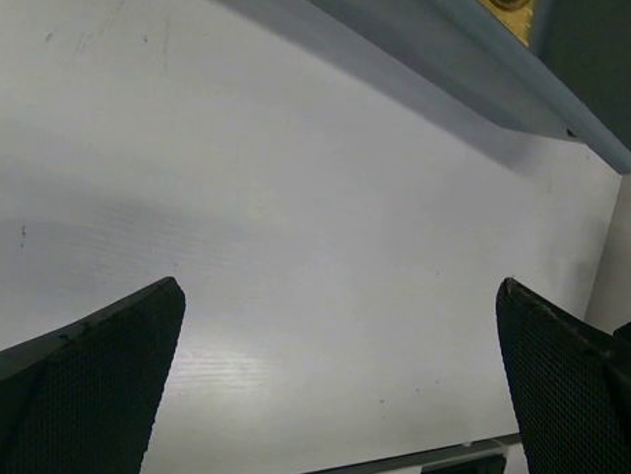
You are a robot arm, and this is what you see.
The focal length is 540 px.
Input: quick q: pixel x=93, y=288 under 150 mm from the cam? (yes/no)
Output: No.
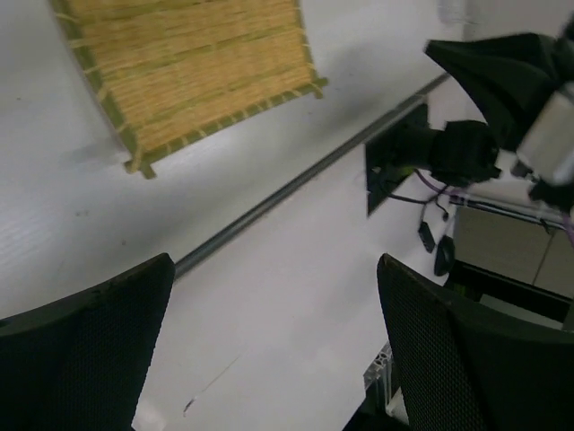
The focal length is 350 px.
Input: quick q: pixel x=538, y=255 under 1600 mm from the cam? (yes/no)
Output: No.
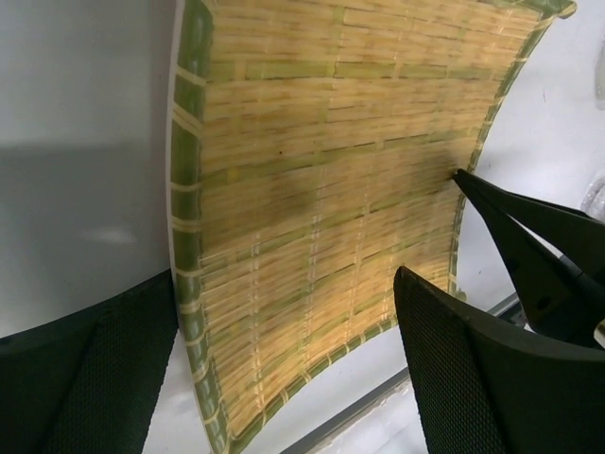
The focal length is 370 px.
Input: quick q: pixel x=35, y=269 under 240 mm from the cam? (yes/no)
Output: Yes.
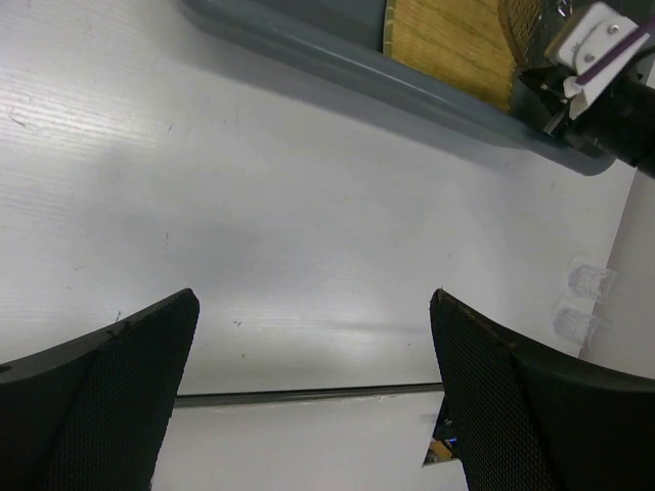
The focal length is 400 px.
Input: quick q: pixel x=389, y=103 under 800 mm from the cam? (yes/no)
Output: Yes.
